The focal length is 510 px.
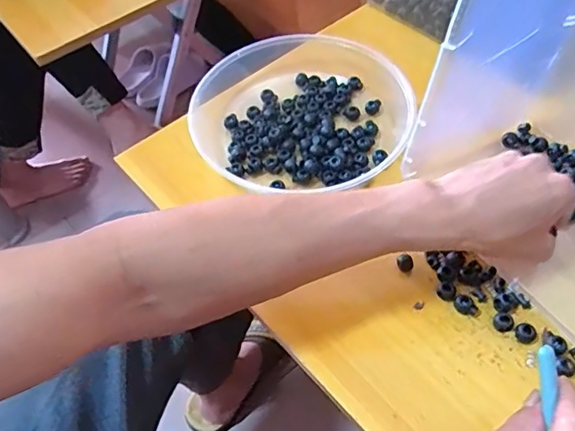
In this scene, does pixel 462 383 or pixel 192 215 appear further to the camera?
pixel 462 383

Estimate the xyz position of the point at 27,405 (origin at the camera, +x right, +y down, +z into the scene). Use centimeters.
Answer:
(-21.7, 15.8, 42.8)

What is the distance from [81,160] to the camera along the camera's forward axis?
121.9 centimetres

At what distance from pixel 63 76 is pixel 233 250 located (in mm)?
810

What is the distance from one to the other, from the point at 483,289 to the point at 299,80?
0.310m

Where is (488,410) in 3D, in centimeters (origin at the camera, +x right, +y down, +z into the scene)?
(14.9, 14.5, 38.0)

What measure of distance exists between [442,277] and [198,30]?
81.2 centimetres

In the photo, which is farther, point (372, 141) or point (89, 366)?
point (372, 141)

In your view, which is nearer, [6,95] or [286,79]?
[286,79]

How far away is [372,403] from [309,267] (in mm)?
126

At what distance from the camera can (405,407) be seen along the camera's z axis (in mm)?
387

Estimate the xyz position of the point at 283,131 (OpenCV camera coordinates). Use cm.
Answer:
(-0.4, -8.9, 54.3)

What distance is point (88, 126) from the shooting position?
120.8cm

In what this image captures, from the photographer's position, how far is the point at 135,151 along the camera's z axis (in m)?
0.573

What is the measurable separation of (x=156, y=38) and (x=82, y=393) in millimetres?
1242

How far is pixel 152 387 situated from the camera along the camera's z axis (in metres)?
0.493

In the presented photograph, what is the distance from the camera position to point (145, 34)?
1468mm

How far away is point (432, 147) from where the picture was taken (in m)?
0.495

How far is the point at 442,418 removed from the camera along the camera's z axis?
1.246 ft

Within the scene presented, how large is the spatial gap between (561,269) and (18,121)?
1011 mm

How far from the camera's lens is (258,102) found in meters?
0.576

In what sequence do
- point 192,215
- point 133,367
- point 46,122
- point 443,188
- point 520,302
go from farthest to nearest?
point 46,122 > point 133,367 > point 520,302 > point 443,188 > point 192,215

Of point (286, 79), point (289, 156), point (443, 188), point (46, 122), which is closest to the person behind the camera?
point (443, 188)
